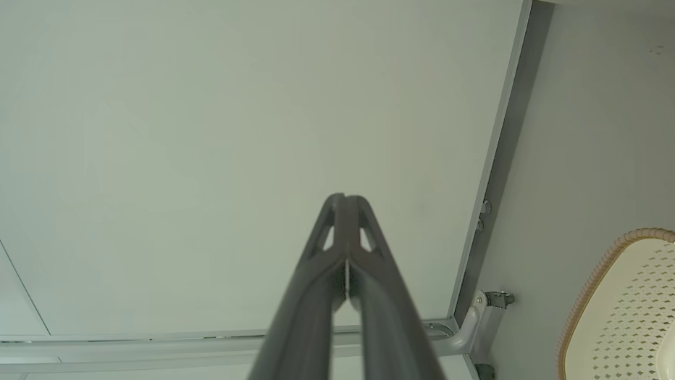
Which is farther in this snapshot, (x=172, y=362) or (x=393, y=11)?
(x=172, y=362)

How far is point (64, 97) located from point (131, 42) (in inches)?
7.36

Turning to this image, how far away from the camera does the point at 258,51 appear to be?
66.8cm

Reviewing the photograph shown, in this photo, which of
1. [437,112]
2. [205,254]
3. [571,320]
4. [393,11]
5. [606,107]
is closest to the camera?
[571,320]

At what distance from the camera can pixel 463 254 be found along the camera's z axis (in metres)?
0.960

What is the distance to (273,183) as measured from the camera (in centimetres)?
81.2

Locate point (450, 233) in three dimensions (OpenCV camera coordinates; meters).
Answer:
(0.291, 0.111, 0.920)

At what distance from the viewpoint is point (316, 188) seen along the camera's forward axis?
82.6cm

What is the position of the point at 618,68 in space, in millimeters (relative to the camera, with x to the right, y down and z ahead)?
(443, -191, 544)

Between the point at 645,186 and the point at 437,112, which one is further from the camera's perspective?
the point at 437,112

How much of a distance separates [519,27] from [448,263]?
597 millimetres

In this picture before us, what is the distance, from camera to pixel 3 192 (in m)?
0.772

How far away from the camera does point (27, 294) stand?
0.916 meters

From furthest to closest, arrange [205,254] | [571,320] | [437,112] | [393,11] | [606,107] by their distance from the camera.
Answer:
[205,254] → [437,112] → [393,11] → [606,107] → [571,320]

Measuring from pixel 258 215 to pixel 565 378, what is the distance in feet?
2.126

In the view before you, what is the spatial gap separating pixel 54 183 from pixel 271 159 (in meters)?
0.488

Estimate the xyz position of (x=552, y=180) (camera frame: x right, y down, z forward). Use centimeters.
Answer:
(43.2, -1.9, 71.0)

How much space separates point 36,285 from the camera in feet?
2.996

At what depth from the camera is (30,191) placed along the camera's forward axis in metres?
0.775

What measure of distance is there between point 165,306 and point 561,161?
102.7 cm

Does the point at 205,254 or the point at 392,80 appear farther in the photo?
the point at 205,254

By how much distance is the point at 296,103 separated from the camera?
28.48 inches

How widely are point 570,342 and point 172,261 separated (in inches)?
33.30
